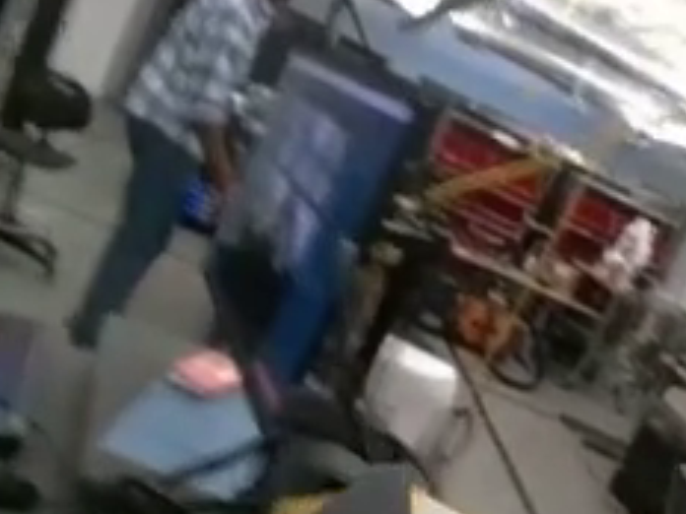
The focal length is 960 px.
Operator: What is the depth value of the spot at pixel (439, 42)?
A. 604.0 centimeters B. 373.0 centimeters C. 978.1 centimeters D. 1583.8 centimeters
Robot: A
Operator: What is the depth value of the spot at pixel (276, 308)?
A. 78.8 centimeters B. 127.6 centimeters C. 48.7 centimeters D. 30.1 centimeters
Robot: B
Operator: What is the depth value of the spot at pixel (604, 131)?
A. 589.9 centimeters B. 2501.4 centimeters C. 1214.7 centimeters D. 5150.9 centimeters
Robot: A
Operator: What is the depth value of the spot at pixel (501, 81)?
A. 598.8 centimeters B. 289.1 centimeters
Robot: A
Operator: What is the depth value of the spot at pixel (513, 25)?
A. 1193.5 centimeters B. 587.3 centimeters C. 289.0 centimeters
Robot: B
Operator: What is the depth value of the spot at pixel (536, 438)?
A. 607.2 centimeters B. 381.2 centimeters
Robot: A
